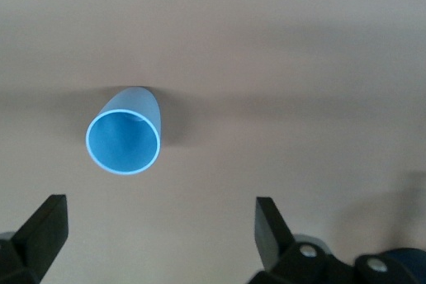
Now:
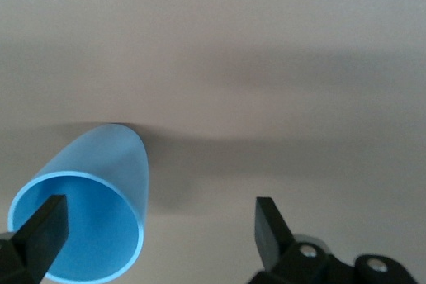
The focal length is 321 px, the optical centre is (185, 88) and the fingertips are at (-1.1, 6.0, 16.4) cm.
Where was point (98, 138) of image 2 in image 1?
[131, 93]
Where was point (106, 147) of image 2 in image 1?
[137, 97]
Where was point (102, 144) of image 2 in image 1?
[134, 98]
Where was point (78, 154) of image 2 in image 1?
[121, 103]
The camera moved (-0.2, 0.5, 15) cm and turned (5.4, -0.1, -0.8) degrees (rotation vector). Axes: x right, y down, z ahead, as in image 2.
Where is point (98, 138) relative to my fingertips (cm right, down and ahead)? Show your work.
In image 1: (131, 93)
Lens distortion: small
Corrected for the turn = (131, 93) rotated by (-5.4, 0.1, 0.8) degrees = (131, 123)
Shift in x = 131 - 98 = 33 px
Pixels from centre = 131 - 185 = -54 px
Depth = (focal length * move right - pixels from centre * move ahead) / shift = (321 * (-0.2) - (-54) * 15) / 33 = (-64.2 - (-810)) / 33 = 745.8 / 33 = 22.6 cm
Right of the camera = (x - centre x) * depth / focal length = (98 - 185) * 22.6 / 321 = -6.1 cm
Down from the camera = (y - centre y) * depth / focal length = (138 - 88) * 22.6 / 321 = 3.5 cm
Offset = (right, down, depth) - fingertips = (-6.1, 3.5, 22.6) - (-1.1, 6.0, 16.4) = (-5.0, -2.5, 6.2) cm
Would the fingertips close on that exact spot? no
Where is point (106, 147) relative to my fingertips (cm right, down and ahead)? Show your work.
In image 1: (137, 97)
Lens distortion: small
Corrected for the turn = (137, 97) rotated by (-5.4, 0.1, 0.8) degrees = (137, 127)
Shift in x = 137 - 106 = 31 px
Pixels from centre = 137 - 185 = -48 px
Depth = (focal length * move right - pixels from centre * move ahead) / shift = (321 * (-0.2) - (-48) * 15) / 31 = (-64.2 - (-720)) / 31 = 655.8 / 31 = 21.2 cm
Right of the camera = (x - centre x) * depth / focal length = (106 - 185) * 21.2 / 321 = -5.2 cm
Down from the camera = (y - centre y) * depth / focal length = (147 - 88) * 21.2 / 321 = 3.9 cm
Offset = (right, down, depth) - fingertips = (-5.2, 3.9, 21.2) - (-1.1, 6.0, 16.4) = (-4.1, -2.1, 4.8) cm
Would the fingertips close on that exact spot? no
